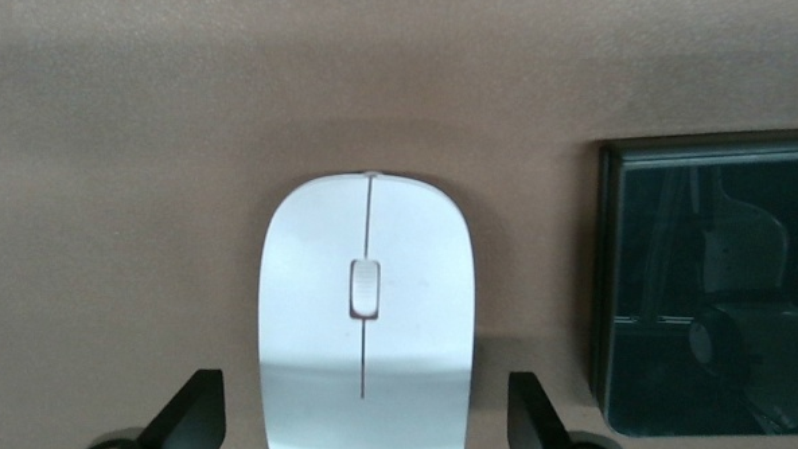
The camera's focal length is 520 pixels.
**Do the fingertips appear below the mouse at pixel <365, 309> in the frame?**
Yes.

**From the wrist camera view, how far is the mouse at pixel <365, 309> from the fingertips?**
49 mm in a straight line.

